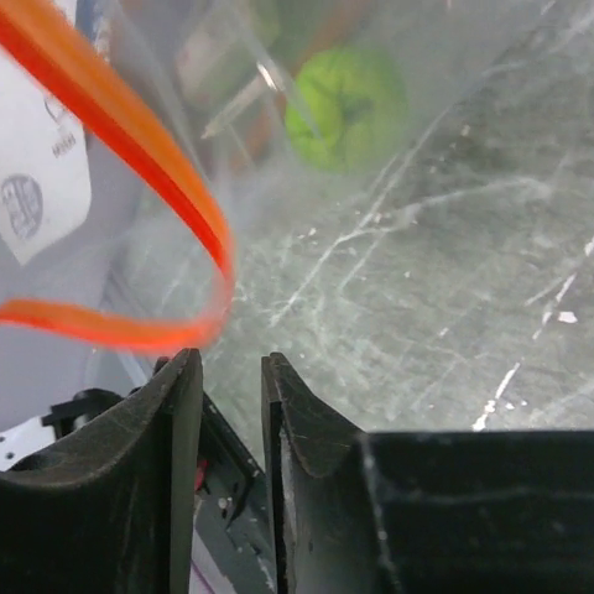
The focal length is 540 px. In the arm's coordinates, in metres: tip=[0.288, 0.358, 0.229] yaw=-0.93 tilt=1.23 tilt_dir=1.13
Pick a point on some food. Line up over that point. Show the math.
Food: pixel (344, 129)
Where the gripper would land: (574, 357)
Error right in the picture: about -0.150 m
Error up in the picture: about 0.175 m
Picture right, in the arm's axes = (cos(yaw), sin(yaw)) = (cos(-0.93), sin(-0.93)) = (0.598, -0.802)
Picture up, in the arm's axes = (-sin(yaw), cos(yaw)) = (0.802, 0.598)
Move = error right * picture right + error up * picture up = -0.150 * (0.598, -0.802) + 0.175 * (0.802, 0.598) = (0.051, 0.225) m
New position = tip + move = (0.288, 0.358) + (0.051, 0.225) = (0.339, 0.583) m
Length of the move = sqrt(0.051^2 + 0.225^2) = 0.231 m
Lined up to begin with (within 0.02 m)? 0.231 >= 0.02, so no
